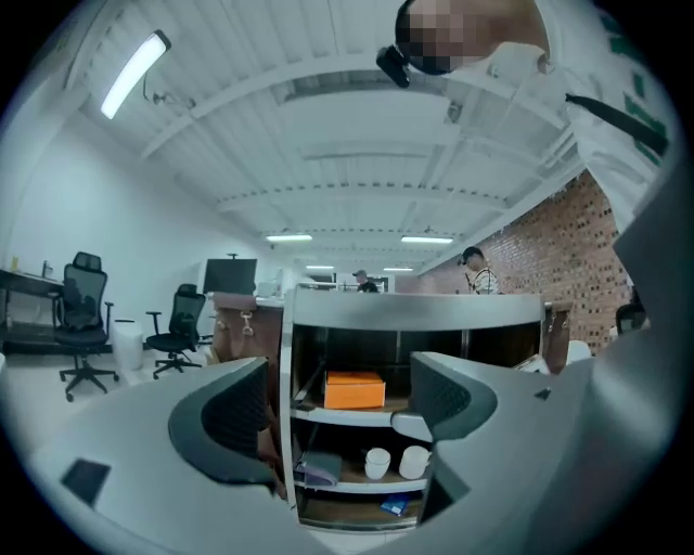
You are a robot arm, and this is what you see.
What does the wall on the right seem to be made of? Brick
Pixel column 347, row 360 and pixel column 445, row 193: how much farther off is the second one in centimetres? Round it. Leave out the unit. 170
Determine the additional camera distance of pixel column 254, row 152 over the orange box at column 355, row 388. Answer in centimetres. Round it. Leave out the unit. 139
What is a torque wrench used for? Tightening bolts to a set torque
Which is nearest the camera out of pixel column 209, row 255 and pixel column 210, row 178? pixel column 210, row 178
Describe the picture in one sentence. A fisheye view past a gripper shows a shelf unit holding an orange box and white containers, in a bright room with office chairs and a few people.
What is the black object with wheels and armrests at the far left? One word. Chair
